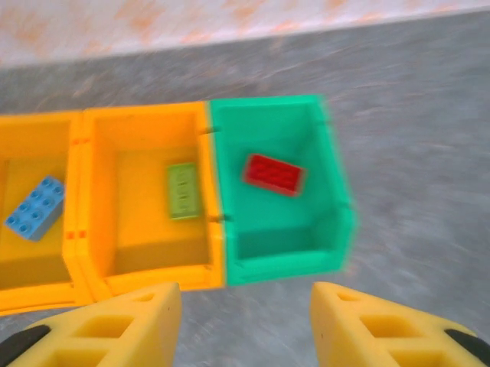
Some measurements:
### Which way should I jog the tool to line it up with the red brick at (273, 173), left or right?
right

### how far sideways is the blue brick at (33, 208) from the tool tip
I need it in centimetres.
22.1 centimetres left

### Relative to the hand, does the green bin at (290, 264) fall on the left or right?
right

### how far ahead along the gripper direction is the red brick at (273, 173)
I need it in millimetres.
approx. 248 millimetres

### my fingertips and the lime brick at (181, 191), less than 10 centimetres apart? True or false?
false

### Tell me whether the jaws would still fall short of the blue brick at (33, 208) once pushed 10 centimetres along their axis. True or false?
true

